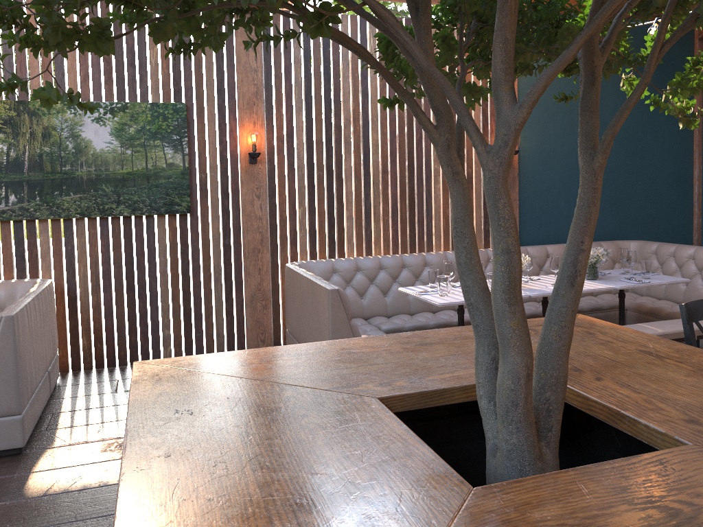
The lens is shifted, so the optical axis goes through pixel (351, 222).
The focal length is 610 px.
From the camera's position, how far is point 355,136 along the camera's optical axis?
601 centimetres

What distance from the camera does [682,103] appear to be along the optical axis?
2315 millimetres

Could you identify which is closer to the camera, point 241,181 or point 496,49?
point 496,49

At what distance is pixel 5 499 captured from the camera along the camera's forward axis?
3117 mm

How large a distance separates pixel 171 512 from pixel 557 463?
88 cm

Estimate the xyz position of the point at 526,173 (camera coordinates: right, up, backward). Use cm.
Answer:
(193, 54, -669)

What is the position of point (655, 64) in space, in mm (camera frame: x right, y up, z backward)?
(666, 347, -1329)

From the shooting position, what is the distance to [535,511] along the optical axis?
1036mm

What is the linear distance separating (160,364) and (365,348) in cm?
68

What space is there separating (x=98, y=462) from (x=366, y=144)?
3.71 metres

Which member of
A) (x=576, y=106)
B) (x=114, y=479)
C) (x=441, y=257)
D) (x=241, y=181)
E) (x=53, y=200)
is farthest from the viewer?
(x=576, y=106)

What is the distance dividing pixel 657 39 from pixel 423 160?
5003mm

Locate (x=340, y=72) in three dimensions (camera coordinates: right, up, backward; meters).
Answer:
(-0.11, 1.47, -5.93)

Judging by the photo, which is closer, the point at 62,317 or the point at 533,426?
the point at 533,426

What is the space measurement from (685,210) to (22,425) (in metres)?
7.25

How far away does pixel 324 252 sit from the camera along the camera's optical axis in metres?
5.97

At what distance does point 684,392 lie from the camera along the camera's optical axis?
1.59 m

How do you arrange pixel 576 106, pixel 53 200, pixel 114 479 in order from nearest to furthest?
1. pixel 114 479
2. pixel 53 200
3. pixel 576 106

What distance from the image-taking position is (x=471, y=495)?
3.59ft

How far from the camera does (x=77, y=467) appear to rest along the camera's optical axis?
3.46m

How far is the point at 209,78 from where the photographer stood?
555cm

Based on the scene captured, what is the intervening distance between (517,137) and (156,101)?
4.75m

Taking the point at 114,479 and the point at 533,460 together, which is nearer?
the point at 533,460
